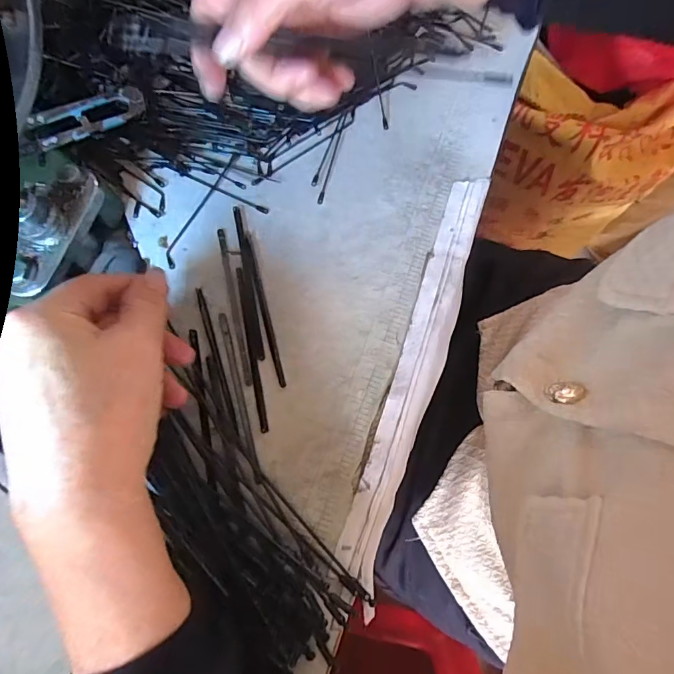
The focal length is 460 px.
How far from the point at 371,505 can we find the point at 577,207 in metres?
0.555

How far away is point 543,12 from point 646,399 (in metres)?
0.226

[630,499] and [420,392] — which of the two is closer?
[630,499]

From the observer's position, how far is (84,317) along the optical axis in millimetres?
192

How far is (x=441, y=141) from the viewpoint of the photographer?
0.979 ft

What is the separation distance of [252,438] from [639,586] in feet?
0.602

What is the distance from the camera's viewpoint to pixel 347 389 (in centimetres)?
26.1

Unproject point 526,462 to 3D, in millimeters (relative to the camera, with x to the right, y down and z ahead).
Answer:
(94, 63, 225)

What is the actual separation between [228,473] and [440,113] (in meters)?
0.263

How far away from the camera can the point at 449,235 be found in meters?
0.284

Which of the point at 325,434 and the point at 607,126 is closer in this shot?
the point at 325,434

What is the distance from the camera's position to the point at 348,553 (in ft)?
0.783

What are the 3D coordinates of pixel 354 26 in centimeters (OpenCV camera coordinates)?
(0.9, -16.7, 24.5)

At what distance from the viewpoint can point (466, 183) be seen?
11.44 inches

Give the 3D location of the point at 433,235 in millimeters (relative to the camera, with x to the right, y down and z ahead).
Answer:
(60, -63, 284)

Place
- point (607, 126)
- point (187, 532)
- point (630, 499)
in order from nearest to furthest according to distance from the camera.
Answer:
point (630, 499), point (187, 532), point (607, 126)

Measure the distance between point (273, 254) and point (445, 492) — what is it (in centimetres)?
21.7

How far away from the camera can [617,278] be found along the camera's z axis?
22.5 cm

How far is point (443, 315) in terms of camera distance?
268 millimetres

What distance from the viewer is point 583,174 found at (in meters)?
0.558

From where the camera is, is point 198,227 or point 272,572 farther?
point 198,227

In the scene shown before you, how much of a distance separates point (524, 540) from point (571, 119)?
0.522 m

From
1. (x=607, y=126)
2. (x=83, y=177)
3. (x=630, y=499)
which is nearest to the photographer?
(x=630, y=499)
